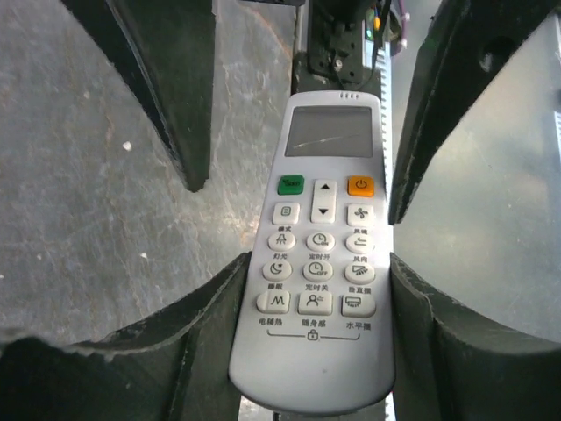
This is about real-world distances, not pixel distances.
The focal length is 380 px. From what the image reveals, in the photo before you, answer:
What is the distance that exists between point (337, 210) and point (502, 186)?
19.16 inches

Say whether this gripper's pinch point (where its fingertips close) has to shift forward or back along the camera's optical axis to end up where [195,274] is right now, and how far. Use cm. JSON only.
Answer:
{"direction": "forward", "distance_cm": 19.8}

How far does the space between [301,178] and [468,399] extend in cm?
9.8

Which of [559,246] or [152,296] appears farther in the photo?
[559,246]

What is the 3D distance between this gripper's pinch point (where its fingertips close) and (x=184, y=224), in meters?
0.23

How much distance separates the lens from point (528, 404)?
4.2cm

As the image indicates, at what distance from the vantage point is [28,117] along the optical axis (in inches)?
12.96

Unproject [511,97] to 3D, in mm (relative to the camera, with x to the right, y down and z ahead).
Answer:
(367, -180, 561)

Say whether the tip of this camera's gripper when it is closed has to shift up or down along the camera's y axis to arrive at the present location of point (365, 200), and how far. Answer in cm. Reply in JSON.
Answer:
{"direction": "up", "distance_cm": 2.3}

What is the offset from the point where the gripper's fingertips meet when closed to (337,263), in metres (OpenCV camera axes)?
(0.003, -0.003, -0.031)

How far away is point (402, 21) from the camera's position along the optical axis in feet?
1.61

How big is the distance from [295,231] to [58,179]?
10.76 inches

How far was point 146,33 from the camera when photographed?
0.11 meters

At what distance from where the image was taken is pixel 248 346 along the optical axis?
0.10 metres

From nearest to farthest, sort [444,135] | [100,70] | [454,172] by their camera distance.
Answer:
1. [444,135]
2. [100,70]
3. [454,172]

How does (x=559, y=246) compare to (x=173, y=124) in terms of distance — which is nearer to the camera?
(x=173, y=124)

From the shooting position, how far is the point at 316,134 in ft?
0.53

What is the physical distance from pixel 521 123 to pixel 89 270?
0.61 m

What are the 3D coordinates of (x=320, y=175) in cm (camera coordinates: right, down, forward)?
(1.5, -1.3, 14.3)

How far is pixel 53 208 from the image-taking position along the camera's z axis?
1.053 feet

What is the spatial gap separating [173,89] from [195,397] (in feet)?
0.31

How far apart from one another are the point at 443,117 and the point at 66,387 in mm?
102

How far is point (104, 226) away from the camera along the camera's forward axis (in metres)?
0.33

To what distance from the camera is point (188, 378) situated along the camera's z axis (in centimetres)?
6.9

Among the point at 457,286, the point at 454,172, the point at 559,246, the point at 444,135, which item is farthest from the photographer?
the point at 559,246

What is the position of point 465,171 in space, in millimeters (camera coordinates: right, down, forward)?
(253, -53, 491)

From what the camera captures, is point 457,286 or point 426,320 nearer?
point 426,320
